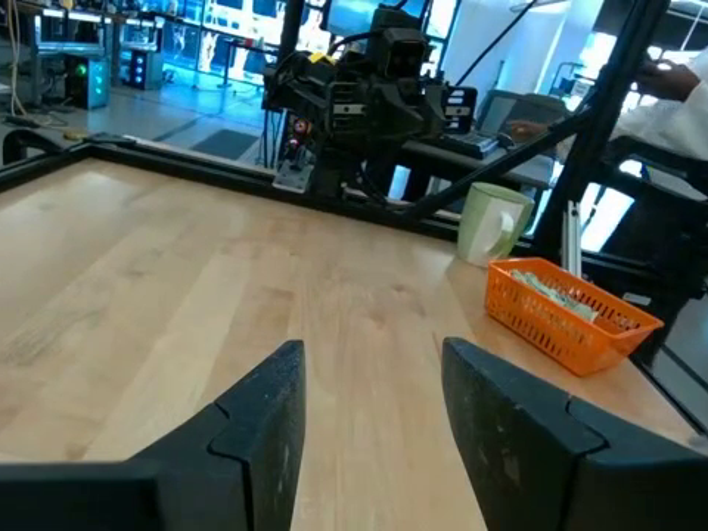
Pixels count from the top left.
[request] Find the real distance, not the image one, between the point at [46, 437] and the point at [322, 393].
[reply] The distance is about 18 centimetres.
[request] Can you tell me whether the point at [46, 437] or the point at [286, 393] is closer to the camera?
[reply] It's the point at [286, 393].
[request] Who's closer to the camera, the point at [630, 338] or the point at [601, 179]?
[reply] I'd say the point at [630, 338].
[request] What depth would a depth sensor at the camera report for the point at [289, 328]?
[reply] About 42 centimetres from the camera.
